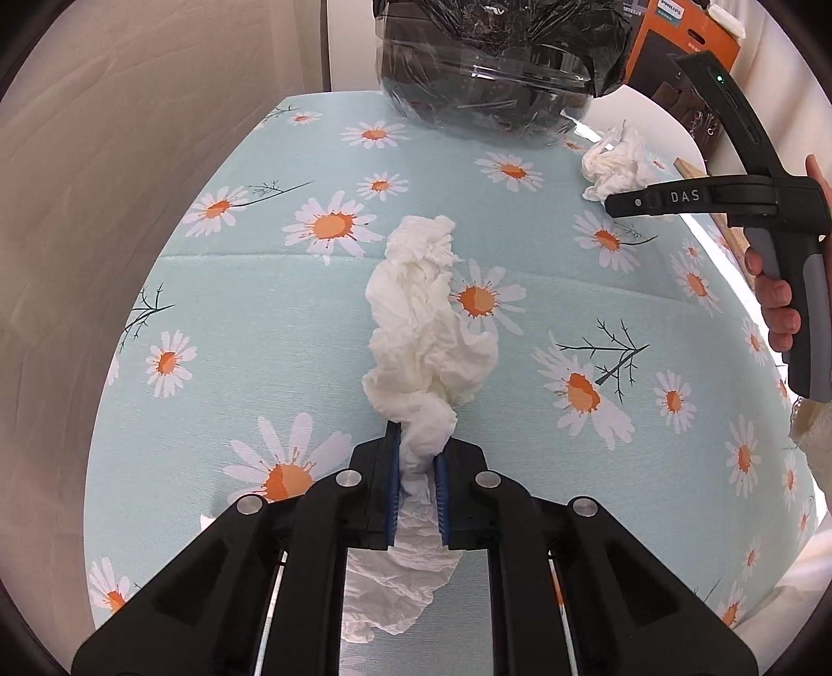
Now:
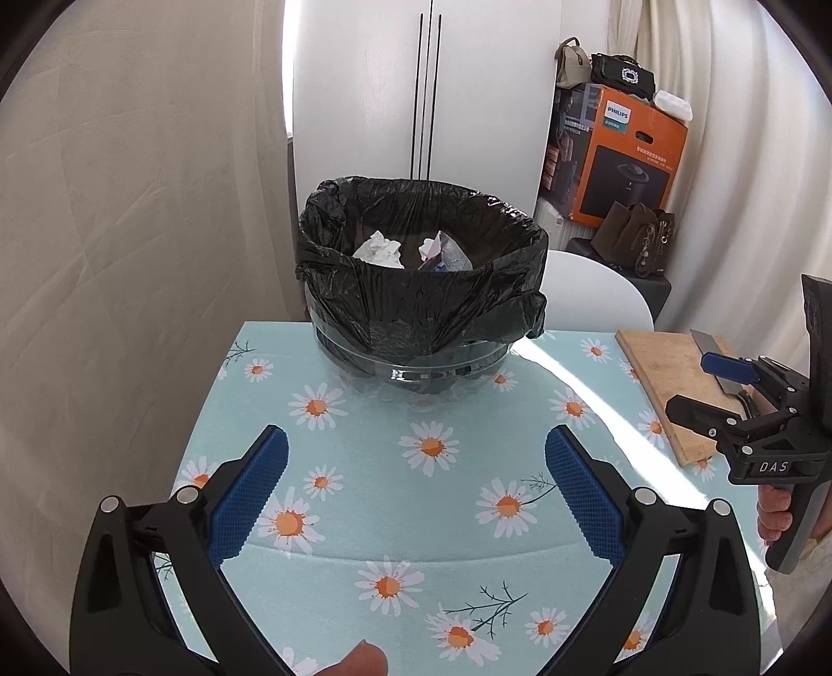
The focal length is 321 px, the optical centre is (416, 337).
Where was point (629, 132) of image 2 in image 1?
[682, 27]
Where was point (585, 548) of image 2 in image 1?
[691, 313]
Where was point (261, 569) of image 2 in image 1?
[281, 285]
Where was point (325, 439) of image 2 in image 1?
[385, 154]
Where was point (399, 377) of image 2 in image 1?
[486, 76]
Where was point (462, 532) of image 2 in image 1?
[563, 249]
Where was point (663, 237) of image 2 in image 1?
[710, 129]
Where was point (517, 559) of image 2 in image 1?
[629, 298]
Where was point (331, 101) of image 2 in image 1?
out of view
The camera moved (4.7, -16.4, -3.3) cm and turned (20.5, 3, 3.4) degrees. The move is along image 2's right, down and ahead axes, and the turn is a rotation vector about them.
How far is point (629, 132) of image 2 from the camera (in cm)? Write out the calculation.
In image 1: (682, 27)
Lens distortion: too large to triangulate
Depth ≈ 72.3 cm
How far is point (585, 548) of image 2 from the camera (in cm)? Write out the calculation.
In image 1: (691, 313)
Lens distortion: too large to triangulate
Depth ≈ 22.3 cm
